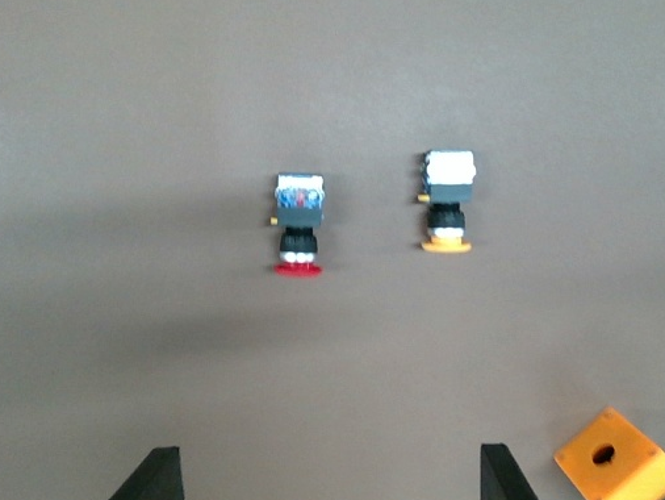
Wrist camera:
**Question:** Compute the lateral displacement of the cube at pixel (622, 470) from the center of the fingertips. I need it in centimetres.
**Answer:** 22 centimetres right

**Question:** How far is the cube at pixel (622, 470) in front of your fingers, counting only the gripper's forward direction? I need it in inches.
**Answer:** approx. 9 inches

